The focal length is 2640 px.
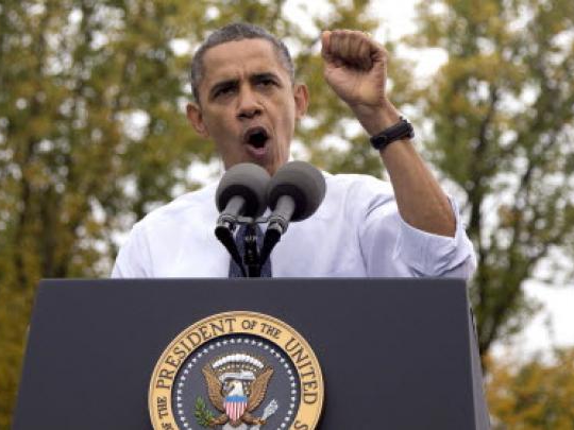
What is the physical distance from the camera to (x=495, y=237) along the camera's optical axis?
102 feet

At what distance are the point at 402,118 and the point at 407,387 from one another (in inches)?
57.2

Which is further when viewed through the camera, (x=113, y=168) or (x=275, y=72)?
(x=113, y=168)

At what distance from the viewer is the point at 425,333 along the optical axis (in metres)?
5.33

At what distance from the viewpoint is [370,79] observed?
6553 mm

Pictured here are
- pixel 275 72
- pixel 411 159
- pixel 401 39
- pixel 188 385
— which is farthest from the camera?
pixel 401 39

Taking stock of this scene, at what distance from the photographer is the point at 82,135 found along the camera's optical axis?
30186 mm

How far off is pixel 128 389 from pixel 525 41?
26.7 metres

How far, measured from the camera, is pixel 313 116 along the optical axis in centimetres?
2971

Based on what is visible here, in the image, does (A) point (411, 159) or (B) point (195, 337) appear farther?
(A) point (411, 159)

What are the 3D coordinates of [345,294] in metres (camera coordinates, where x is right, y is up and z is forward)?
(0.12, -0.16, 5.42)

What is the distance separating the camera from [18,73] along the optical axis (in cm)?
3115

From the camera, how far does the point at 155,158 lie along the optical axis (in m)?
28.8

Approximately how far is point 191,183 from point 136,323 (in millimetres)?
24170

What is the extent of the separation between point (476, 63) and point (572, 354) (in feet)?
14.3

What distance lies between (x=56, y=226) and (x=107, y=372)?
25034 millimetres

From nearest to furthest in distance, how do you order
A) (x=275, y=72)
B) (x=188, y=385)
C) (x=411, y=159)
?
(x=188, y=385), (x=411, y=159), (x=275, y=72)

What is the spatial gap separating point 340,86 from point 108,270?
24.4 meters

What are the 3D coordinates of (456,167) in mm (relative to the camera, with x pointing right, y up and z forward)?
(1965, 554, 30578)

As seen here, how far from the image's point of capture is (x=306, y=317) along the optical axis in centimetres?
539

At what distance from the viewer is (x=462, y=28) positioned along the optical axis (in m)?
32.2

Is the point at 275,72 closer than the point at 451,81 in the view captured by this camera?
Yes

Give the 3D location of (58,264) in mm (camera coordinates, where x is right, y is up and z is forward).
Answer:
(-2634, -577, 30449)
